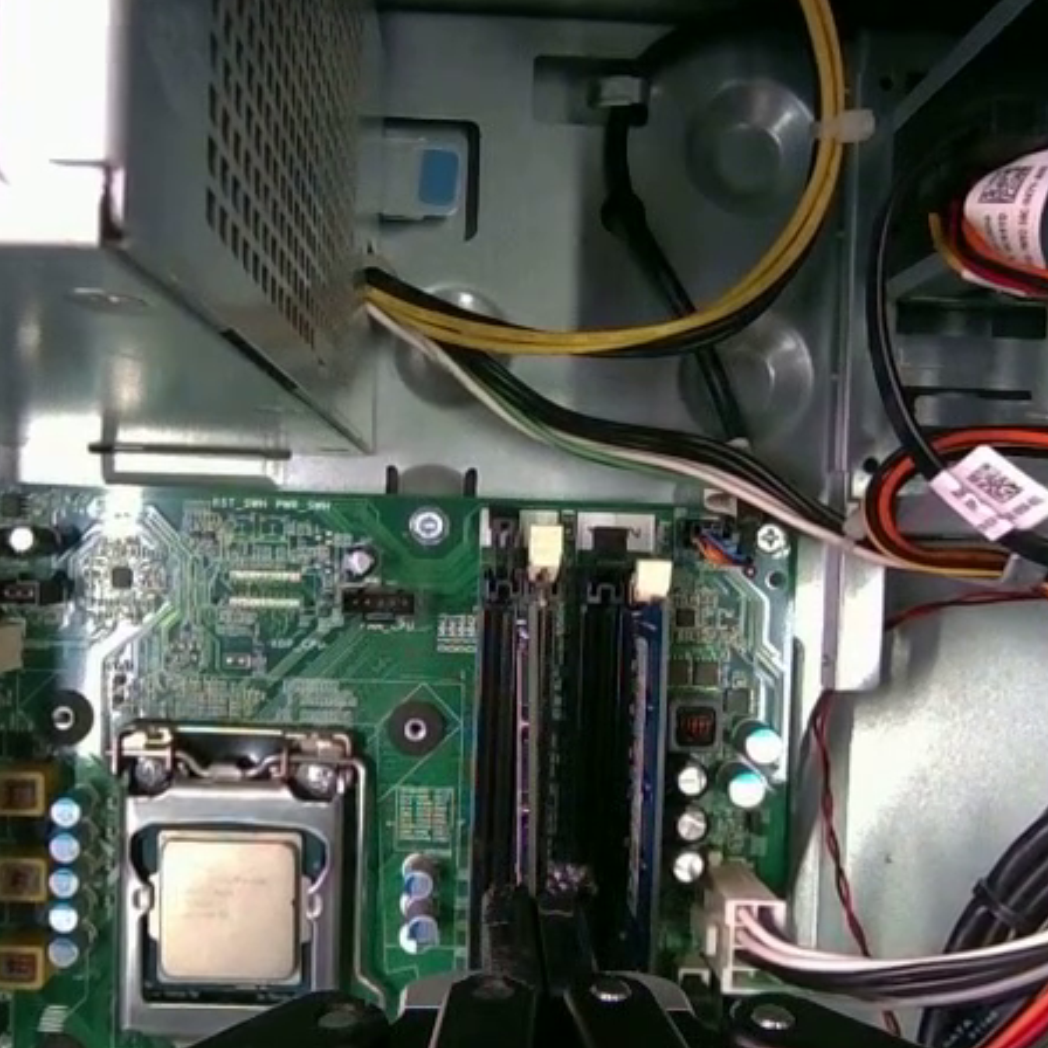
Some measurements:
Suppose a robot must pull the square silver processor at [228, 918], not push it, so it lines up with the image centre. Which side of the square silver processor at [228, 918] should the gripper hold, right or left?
right

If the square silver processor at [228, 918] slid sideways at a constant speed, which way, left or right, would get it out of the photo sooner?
left

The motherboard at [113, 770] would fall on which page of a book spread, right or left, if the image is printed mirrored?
right

